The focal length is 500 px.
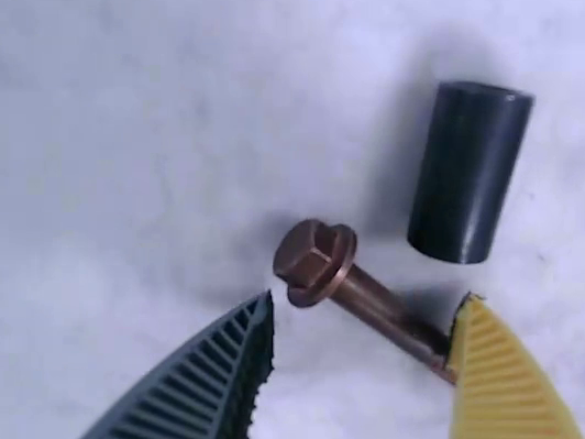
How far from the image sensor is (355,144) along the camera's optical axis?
113 mm

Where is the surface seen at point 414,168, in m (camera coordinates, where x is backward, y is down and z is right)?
(-0.115, -0.012, 0.028)

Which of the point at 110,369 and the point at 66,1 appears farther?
the point at 110,369

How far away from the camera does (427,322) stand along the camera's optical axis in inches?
4.91

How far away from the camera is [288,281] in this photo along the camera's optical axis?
0.109 metres

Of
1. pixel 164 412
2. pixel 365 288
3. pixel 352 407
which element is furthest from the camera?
pixel 352 407

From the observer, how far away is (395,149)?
0.113 m

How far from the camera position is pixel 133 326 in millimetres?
128

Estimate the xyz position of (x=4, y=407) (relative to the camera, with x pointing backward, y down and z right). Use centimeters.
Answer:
(-13.7, 5.1, -7.8)

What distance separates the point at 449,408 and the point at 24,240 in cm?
12.1

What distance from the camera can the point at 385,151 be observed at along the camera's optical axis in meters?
0.114

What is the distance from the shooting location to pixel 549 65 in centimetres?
10.7

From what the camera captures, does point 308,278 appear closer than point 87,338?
Yes

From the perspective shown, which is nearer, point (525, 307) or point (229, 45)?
point (229, 45)

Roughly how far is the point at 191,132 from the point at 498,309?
3.52 inches

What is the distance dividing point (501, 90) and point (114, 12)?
0.080m

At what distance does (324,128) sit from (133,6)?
0.151 feet

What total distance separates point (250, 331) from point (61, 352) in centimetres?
5.7

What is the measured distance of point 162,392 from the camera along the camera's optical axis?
0.093 metres

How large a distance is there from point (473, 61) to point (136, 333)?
0.341 feet

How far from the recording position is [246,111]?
110 mm

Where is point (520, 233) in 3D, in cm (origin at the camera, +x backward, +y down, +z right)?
(-12.1, 0.4, 5.6)

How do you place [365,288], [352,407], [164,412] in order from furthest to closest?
[352,407] → [365,288] → [164,412]
